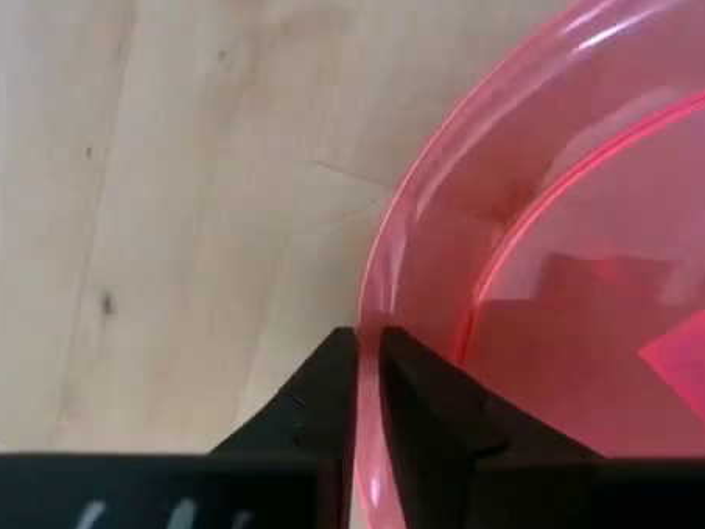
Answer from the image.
Which is more close to camera, pixel (352, 210) or pixel (330, 428)?
pixel (330, 428)
Tell which is farther away: pixel (80, 411) or pixel (227, 70).
pixel (80, 411)
Is pixel (153, 405) less than 0.3 metres out from the lens? (Y/N)
Y.
What depth does the camera see pixel (392, 271) at? In m, please.
0.101
